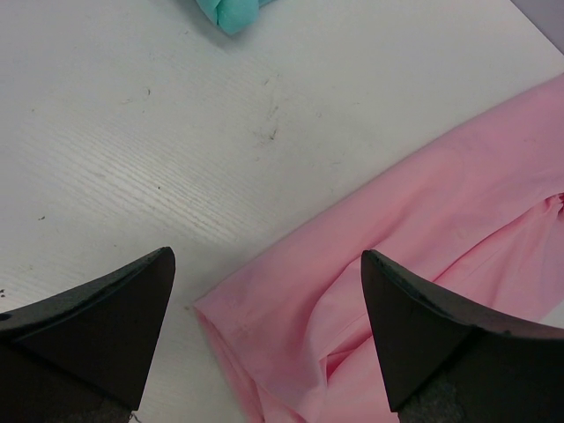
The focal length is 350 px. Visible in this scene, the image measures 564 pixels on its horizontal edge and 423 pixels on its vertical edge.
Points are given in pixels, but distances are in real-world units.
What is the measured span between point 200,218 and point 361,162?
5.73 inches

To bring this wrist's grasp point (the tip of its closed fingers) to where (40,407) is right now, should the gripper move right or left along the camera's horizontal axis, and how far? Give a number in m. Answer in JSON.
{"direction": "left", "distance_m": 0.044}

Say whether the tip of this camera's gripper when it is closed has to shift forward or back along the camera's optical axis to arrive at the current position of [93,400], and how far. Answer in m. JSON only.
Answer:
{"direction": "back", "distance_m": 0.063}

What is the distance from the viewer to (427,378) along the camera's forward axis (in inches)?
3.29

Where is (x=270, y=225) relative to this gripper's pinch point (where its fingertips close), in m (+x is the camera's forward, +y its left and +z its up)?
(0.123, 0.003, 0.010)

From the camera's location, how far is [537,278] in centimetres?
36.8

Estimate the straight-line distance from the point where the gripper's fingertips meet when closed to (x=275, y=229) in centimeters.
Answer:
12.4

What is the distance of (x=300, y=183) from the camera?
28.2 centimetres

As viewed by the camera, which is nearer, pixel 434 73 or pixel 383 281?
pixel 383 281

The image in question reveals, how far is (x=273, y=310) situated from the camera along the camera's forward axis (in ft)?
0.89

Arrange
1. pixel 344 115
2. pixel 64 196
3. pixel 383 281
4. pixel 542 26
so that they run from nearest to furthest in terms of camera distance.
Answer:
1. pixel 383 281
2. pixel 64 196
3. pixel 344 115
4. pixel 542 26

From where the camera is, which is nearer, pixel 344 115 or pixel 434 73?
pixel 344 115

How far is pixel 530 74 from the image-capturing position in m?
0.38

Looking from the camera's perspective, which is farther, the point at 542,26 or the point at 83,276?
the point at 542,26

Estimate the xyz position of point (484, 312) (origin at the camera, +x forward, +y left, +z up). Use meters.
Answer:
(0.082, -0.049, -0.023)

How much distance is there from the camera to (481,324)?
2.80 inches

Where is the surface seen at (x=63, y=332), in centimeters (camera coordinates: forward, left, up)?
(7.4, 4.7, -2.5)

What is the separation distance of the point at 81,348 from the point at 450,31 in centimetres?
39.9

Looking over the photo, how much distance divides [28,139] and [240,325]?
0.19 metres

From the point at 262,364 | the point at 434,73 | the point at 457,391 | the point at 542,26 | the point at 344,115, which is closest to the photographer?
the point at 457,391

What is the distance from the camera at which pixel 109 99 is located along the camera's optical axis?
0.24m

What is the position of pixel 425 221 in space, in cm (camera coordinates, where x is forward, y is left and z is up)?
(32.2, -13.5, -0.6)

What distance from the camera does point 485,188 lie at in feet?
1.13

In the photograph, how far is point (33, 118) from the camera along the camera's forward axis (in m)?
0.22

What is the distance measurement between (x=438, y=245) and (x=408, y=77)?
0.16 m

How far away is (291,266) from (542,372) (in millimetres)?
230

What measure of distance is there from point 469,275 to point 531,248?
91 millimetres
